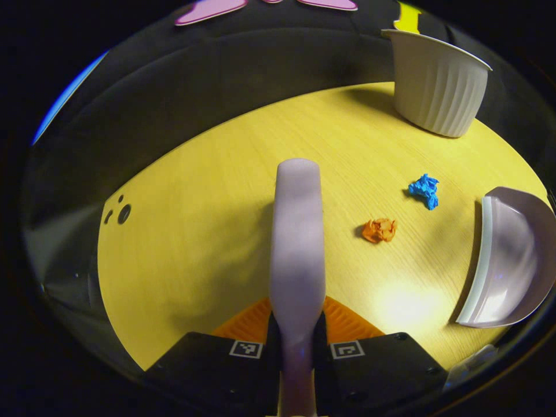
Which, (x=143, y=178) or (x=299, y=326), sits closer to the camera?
(x=299, y=326)

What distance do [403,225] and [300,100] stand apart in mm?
354

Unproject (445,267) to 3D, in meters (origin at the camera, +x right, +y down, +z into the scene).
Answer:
(0.178, 0.072, 0.128)

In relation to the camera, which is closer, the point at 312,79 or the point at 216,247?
the point at 216,247

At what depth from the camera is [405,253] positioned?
0.15 meters

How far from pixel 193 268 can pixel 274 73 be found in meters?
0.40

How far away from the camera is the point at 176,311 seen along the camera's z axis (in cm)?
17.6

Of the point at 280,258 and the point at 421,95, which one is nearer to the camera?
the point at 280,258

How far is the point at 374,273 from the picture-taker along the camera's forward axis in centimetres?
15.3

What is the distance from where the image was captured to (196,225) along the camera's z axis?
23.4 centimetres

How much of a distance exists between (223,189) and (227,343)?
22.1cm

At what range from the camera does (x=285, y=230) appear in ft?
0.41

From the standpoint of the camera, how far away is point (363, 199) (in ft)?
0.64

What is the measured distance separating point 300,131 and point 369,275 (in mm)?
259

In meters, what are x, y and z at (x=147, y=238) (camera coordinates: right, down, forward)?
(-0.218, 0.055, 0.248)

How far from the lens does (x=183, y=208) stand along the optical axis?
25.7 cm

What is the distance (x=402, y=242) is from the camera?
6.25 inches

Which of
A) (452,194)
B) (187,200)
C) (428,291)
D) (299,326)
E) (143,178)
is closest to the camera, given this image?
(299,326)

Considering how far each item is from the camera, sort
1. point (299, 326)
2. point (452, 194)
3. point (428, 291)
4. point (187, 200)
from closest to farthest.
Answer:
point (299, 326) → point (428, 291) → point (452, 194) → point (187, 200)

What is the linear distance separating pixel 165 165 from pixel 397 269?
0.44 meters

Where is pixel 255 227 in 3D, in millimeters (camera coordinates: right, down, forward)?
(-26, 25, 210)

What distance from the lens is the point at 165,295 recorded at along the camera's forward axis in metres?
0.19

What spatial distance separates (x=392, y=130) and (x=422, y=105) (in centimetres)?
9.8
